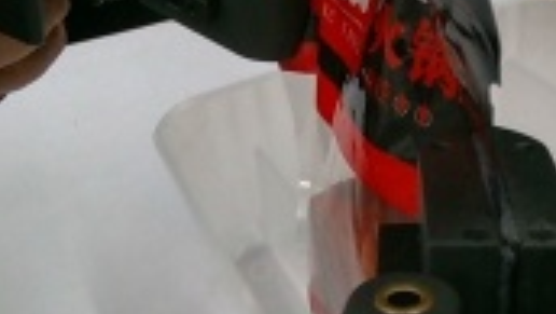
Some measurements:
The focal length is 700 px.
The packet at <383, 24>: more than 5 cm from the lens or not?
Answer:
Yes
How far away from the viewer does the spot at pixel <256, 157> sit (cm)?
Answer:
35.3
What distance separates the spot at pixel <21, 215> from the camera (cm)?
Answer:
42.0
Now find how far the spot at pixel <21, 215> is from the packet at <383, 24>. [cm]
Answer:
35.6
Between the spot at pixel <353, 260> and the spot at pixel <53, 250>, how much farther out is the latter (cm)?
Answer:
26.5
